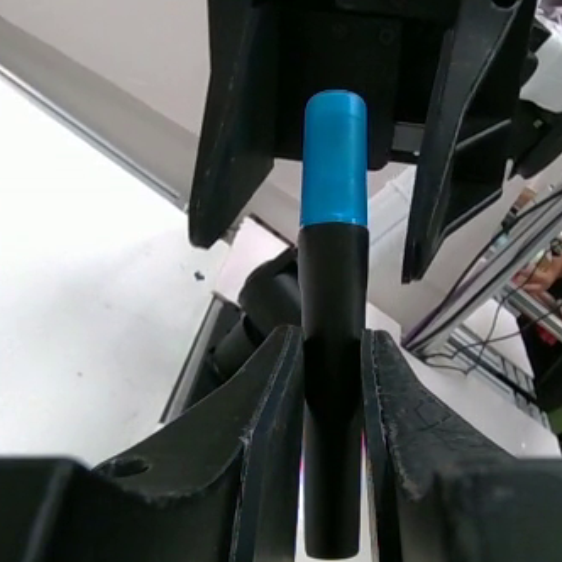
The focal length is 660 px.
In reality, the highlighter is 1.3 centimetres wide.
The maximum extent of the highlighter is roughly 10.3 centimetres.
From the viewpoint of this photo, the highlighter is 14.9 centimetres away.
